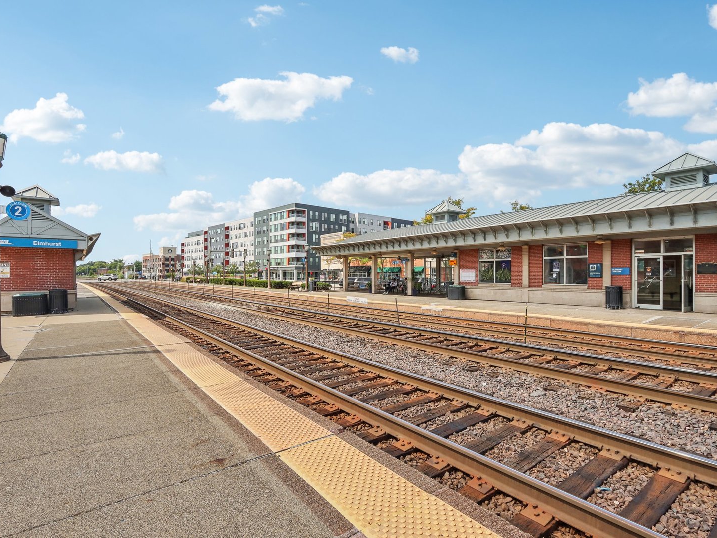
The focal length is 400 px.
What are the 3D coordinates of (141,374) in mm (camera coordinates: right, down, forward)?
(-4019, 1952, 7324)

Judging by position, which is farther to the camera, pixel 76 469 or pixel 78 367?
pixel 78 367

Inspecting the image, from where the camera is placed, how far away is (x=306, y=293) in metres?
33.1

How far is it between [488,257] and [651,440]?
20.7 meters

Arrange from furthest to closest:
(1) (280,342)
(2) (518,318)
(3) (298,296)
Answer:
1. (3) (298,296)
2. (2) (518,318)
3. (1) (280,342)

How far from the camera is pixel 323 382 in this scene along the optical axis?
22.5 feet

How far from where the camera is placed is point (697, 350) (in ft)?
30.7

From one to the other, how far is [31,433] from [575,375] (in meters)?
8.00

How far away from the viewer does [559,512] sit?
9.97 feet

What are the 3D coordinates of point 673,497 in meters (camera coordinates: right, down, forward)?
(2.65, 1.92, 3.34)

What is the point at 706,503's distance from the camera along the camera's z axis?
3314 millimetres

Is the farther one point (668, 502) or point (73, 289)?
point (73, 289)

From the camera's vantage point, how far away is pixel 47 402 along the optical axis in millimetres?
5779

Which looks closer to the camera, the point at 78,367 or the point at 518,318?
the point at 78,367

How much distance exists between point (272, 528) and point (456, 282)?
24.3 metres

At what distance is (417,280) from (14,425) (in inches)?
1377

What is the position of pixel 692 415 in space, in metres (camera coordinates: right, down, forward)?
(4.48, 1.97, 5.34)

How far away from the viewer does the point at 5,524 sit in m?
2.93

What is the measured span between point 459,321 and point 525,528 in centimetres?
1272

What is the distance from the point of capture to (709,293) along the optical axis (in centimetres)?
1597

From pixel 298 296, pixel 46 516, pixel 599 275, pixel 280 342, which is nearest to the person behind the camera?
pixel 46 516

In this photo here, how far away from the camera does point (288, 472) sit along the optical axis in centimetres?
362

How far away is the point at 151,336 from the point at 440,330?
888cm
